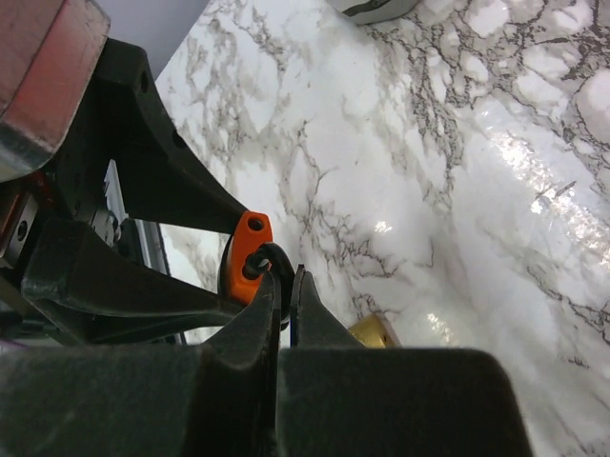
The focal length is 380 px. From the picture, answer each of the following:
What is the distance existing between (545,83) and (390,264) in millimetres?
133

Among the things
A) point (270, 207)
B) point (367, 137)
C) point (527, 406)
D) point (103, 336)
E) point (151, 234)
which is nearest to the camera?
point (103, 336)

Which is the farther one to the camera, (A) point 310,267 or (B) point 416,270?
(A) point 310,267

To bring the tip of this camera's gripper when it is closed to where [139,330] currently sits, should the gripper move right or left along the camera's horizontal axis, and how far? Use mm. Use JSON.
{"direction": "left", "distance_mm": 72}

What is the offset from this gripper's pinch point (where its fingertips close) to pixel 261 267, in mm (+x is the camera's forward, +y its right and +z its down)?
(16, -14, -4)

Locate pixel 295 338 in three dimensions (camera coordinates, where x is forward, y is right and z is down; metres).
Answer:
(0.085, -0.003, 0.025)

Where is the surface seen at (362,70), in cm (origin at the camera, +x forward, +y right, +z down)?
(27.9, 4.1, -12.0)

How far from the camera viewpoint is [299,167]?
305 millimetres

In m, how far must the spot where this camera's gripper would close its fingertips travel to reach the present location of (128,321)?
0.074

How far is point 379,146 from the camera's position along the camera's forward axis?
0.260 m

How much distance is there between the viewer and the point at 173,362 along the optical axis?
1.31 inches

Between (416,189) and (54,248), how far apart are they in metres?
0.198

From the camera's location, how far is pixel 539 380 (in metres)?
0.182

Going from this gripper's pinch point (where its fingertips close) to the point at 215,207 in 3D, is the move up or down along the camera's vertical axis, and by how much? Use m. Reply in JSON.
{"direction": "up", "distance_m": 0.031}

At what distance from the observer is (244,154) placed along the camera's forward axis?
353 millimetres

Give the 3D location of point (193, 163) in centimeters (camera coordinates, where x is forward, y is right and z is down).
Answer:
(17.3, -5.3, -3.1)

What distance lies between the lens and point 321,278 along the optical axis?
0.275 m

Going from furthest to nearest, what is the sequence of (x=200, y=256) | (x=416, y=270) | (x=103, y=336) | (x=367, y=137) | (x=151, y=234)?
(x=151, y=234) > (x=200, y=256) > (x=367, y=137) > (x=416, y=270) > (x=103, y=336)

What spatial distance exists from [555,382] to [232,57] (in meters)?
0.387

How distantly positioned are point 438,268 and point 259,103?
22.7cm

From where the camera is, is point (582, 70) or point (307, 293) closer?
point (307, 293)

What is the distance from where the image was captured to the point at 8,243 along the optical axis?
97mm

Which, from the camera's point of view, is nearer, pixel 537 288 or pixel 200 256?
pixel 537 288

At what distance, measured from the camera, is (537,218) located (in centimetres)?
19.3

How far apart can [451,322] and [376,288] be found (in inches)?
2.04

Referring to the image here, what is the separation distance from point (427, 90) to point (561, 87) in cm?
7.5

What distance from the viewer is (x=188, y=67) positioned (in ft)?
1.466
